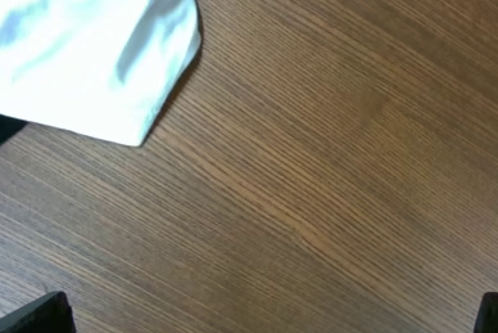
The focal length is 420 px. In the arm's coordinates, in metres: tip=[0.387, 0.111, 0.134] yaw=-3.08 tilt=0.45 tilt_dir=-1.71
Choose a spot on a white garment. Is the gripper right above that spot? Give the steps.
White garment: at (34, 25)
Going straight down, the gripper lands at: (251, 220)
Gap right in the picture: about -0.102 m
Gap up in the picture: about 0.095 m
Picture right, in the arm's axes = (cos(yaw), sin(yaw)) = (cos(-3.08), sin(-3.08)) = (-0.998, -0.062)
Picture up, in the arm's axes = (-sin(yaw), cos(yaw)) = (0.062, -0.998)
Move = gap right * picture right + gap up * picture up = -0.102 * (-0.998, -0.062) + 0.095 * (0.062, -0.998) = (0.108, -0.088) m
New position = tip + move = (0.387, 0.111) + (0.108, -0.088) = (0.495, 0.023) m
Distance to move = sqrt(0.108^2 + (-0.088)^2) = 0.139 m
Lined up (within 0.02 m)? 0.139 >= 0.02, so no
